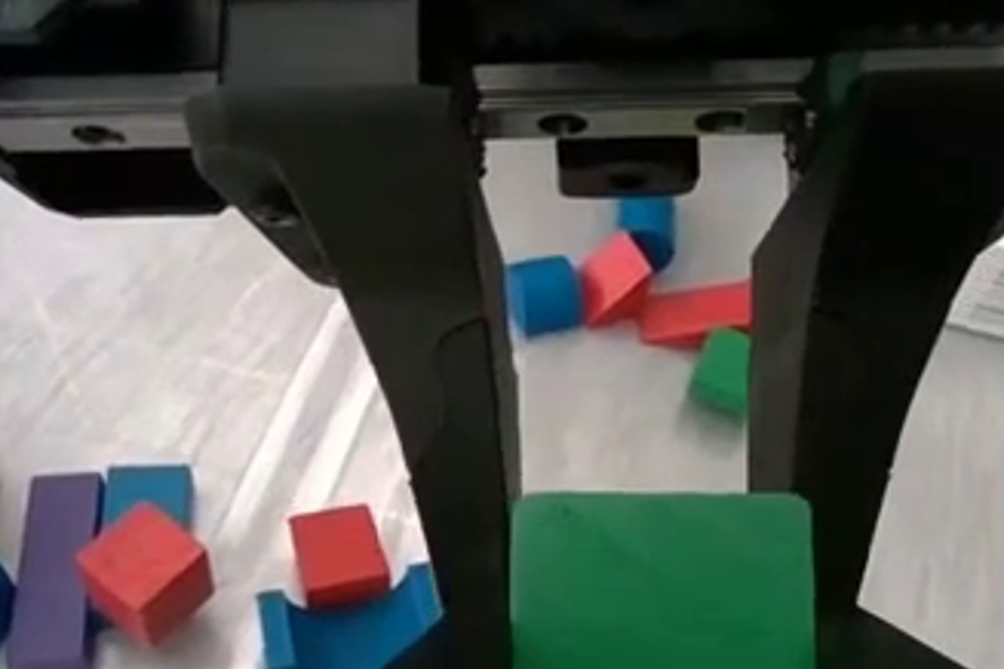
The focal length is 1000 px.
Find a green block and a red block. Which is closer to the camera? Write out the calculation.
Green block: at (664, 667), depth ~ 9.6 cm
Red block: at (145, 560), depth ~ 32.2 cm
Compare the depths: 9.6 < 32.2
Closer: green block
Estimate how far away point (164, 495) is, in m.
0.372
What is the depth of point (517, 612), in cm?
9.8
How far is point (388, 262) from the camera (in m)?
0.110
